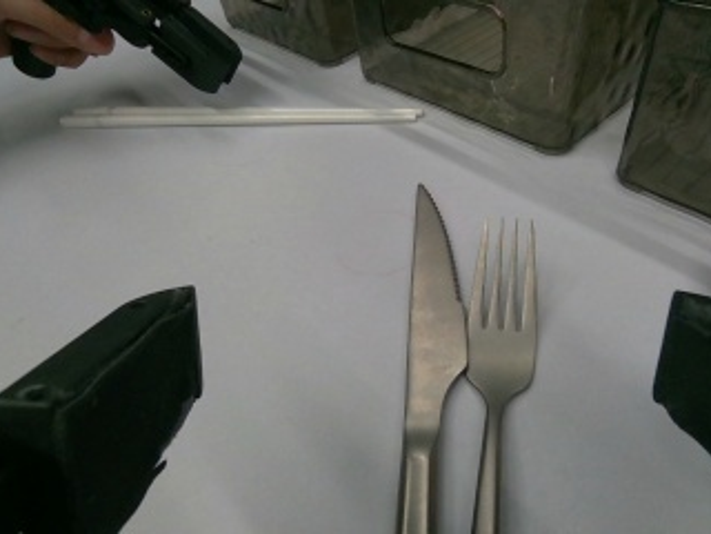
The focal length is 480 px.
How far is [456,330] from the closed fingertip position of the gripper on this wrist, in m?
0.063

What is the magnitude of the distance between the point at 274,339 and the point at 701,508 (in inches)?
5.58

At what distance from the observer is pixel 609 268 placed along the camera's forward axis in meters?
0.177

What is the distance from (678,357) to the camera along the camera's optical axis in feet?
0.266

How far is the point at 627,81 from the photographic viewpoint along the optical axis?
22.6 cm

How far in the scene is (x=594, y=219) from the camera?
0.194 meters

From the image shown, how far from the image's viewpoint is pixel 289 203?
0.238m

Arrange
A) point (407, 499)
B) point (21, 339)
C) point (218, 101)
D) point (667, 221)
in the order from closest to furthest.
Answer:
1. point (407, 499)
2. point (667, 221)
3. point (21, 339)
4. point (218, 101)

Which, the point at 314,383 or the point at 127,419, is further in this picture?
the point at 314,383

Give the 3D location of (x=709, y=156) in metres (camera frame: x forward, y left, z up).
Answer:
(0.168, -0.128, 0.040)

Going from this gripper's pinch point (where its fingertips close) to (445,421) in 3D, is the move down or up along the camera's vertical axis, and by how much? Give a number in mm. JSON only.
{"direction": "down", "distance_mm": 40}

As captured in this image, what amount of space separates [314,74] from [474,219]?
0.179 meters

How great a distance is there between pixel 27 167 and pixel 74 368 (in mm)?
310

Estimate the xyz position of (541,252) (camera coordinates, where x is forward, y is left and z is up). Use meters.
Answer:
(0.188, -0.074, 0.006)

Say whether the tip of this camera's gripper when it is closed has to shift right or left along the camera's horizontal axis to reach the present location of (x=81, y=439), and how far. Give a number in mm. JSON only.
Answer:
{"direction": "left", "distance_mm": 46}

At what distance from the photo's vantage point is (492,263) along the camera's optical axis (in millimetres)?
189

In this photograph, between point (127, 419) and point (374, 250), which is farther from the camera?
point (374, 250)

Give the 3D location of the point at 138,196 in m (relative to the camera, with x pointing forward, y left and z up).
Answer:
(0.267, 0.117, 0.038)

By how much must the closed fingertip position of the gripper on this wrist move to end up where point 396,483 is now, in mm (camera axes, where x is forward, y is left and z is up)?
(30, 2, -55)

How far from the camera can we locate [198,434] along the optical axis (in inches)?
6.49

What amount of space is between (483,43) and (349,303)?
196mm

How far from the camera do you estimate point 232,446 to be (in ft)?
0.524

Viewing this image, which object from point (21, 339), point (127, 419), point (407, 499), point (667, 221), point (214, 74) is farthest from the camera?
point (214, 74)

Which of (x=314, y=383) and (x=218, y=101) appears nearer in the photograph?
(x=314, y=383)

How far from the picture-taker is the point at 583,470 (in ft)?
0.437

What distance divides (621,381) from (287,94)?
25.6cm

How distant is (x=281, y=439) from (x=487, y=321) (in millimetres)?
82
